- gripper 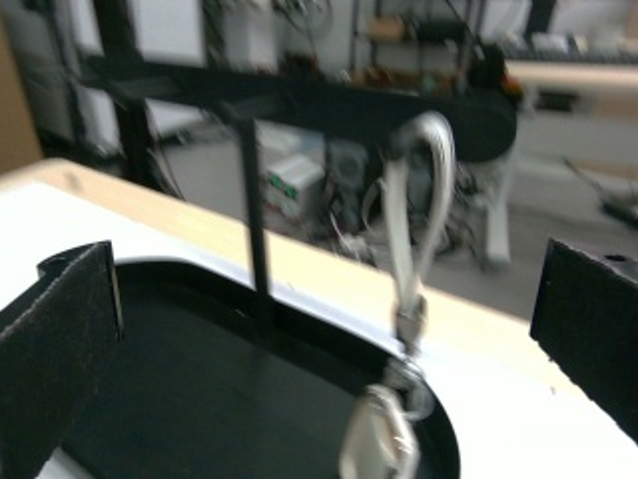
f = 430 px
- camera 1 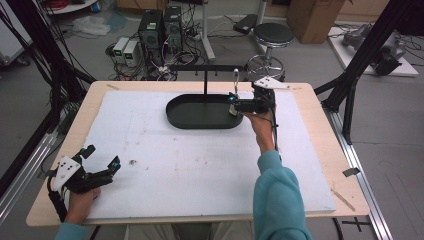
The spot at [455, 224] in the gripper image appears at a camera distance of 176.4 centimeters.
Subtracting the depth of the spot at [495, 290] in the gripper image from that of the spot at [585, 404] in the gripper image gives -116.0 centimeters.
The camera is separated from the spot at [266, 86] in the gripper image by 19.0 centimeters.
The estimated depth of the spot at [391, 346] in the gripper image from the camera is 29.4 centimeters.
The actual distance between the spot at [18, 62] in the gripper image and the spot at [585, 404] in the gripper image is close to 236.0 centimeters.
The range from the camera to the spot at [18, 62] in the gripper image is 183.9 centimeters.
